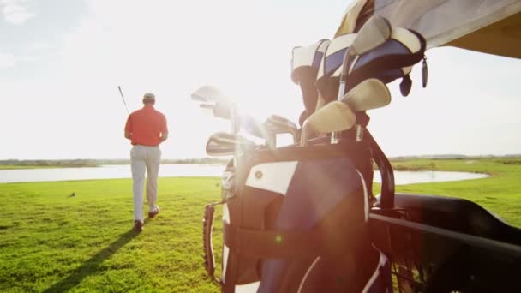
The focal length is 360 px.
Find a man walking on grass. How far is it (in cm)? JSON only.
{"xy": [146, 156], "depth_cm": 460.9}
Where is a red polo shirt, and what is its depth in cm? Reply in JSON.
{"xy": [146, 126], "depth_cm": 461.2}
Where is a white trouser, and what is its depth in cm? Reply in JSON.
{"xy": [138, 176], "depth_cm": 445.4}
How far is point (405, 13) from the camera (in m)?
1.84
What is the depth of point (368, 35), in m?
1.56
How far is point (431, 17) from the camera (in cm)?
173.8
